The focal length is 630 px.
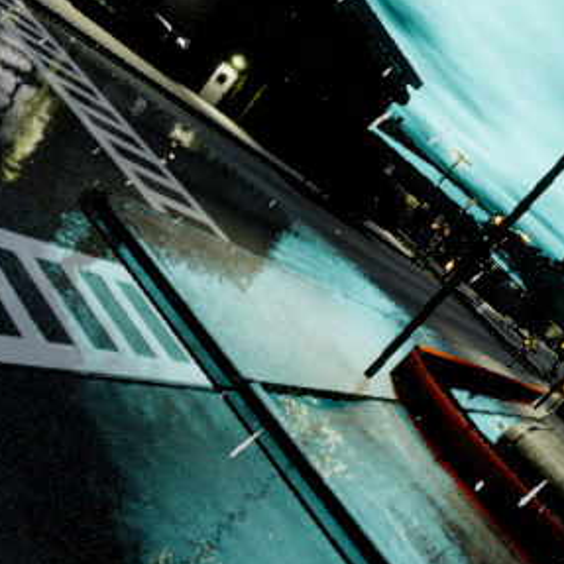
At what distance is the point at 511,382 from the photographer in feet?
82.2

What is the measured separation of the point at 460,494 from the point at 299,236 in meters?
14.8

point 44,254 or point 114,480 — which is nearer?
point 114,480

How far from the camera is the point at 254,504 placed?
7641 mm

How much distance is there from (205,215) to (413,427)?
8.16 metres

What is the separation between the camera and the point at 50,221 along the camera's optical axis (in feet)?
35.2

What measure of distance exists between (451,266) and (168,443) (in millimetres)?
63133

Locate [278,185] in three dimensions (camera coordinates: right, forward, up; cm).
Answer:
(4, 3398, 484)

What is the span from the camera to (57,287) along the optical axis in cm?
904

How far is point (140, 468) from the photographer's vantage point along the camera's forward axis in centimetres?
683

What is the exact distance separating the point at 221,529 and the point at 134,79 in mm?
25375

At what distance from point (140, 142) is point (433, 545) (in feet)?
47.3

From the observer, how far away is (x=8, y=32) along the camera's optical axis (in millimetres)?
19719

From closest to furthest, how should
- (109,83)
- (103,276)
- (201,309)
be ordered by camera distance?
1. (103,276)
2. (201,309)
3. (109,83)

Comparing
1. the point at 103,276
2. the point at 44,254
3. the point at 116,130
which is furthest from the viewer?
the point at 116,130

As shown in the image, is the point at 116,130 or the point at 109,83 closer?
the point at 116,130

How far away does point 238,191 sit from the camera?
2454 centimetres

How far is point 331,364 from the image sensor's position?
44.5 feet

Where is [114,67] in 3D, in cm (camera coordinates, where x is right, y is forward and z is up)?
(-651, 2783, 847)

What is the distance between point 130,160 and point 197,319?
8.07 metres

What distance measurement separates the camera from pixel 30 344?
749cm

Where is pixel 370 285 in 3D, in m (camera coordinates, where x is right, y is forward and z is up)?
(4.14, 28.34, -0.29)
